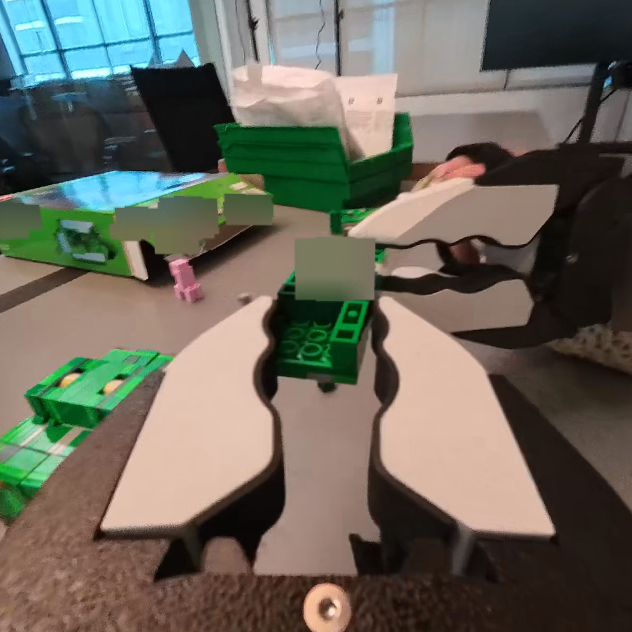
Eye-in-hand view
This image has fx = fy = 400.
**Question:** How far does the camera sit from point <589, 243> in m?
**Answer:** Approximately 0.18 m

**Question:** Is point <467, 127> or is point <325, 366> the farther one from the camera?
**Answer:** Point <467, 127>

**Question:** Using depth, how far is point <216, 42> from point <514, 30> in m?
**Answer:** Approximately 2.89 m

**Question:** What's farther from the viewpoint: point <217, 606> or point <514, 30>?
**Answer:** Point <514, 30>

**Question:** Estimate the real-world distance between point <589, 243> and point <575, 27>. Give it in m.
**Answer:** Approximately 2.78 m

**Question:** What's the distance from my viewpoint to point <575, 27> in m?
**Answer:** Approximately 2.17 m

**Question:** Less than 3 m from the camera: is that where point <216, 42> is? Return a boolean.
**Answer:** False

